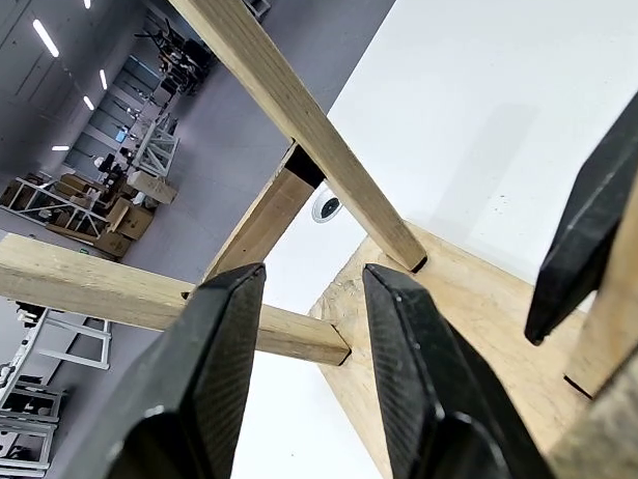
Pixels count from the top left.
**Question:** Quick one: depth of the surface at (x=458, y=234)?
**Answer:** That's 23.4 centimetres.

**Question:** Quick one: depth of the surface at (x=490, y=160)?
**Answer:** That's 24.4 centimetres.

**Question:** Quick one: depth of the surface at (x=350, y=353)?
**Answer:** That's 22.8 centimetres.

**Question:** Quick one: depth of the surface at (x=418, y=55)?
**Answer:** That's 37.7 centimetres.

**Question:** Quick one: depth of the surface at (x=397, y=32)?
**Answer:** That's 43.4 centimetres.

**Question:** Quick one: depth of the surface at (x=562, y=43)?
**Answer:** That's 24.2 centimetres.

